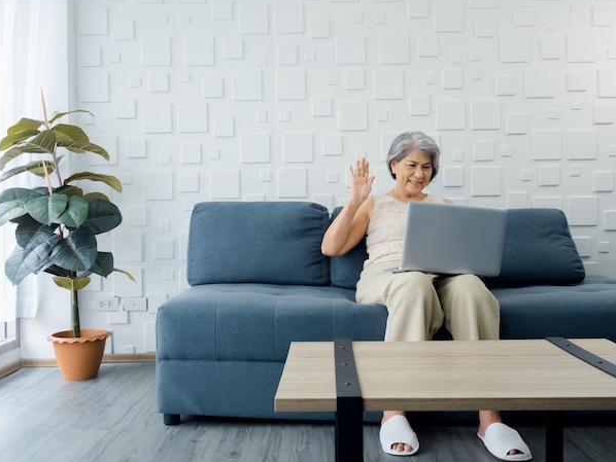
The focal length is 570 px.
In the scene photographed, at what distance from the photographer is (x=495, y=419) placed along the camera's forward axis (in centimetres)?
183

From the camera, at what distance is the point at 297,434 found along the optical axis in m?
2.03

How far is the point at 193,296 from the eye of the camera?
7.31ft

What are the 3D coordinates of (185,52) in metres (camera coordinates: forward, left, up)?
(3.09, 0.66, 0.97)

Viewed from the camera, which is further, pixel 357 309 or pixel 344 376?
pixel 357 309

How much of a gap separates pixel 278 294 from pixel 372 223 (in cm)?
53

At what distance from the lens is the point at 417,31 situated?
3048 millimetres

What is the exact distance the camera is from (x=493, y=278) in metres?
2.69

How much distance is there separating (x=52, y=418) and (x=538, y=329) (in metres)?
1.91

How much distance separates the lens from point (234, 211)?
2.78 m

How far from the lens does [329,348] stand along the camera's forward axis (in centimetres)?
152

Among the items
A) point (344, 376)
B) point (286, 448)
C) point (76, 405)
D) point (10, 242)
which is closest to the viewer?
point (344, 376)

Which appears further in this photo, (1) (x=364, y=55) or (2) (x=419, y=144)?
(1) (x=364, y=55)

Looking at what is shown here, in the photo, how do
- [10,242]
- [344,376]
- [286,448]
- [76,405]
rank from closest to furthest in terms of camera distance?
[344,376]
[286,448]
[76,405]
[10,242]

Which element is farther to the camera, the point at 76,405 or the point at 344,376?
the point at 76,405

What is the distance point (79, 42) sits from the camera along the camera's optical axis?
311cm

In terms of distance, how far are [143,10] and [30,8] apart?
0.56 meters

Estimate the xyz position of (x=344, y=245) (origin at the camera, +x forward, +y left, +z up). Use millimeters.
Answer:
(2555, -165, -65)

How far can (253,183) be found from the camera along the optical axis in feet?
10.2

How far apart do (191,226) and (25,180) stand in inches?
36.0

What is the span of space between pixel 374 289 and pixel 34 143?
5.67ft

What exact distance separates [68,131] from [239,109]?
87 cm

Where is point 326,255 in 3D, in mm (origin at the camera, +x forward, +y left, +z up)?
(2756, -88, -120)
